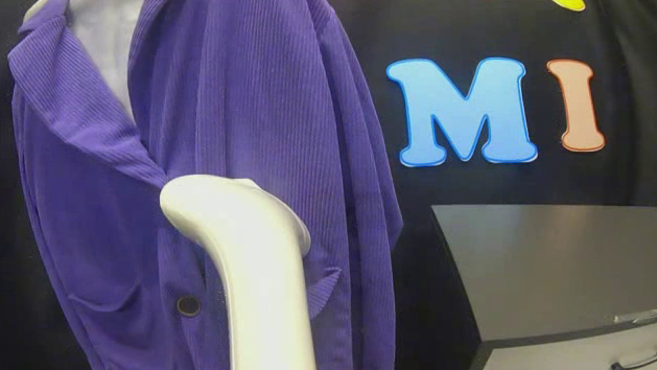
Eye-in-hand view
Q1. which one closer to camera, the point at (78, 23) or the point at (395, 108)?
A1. The point at (78, 23).

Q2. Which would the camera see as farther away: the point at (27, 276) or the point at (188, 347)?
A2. The point at (27, 276).

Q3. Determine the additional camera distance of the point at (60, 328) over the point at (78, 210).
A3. Approximately 15.5 inches.

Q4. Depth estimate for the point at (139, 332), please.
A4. Approximately 11.3 inches.

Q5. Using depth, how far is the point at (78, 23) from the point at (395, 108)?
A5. Approximately 27.4 inches.

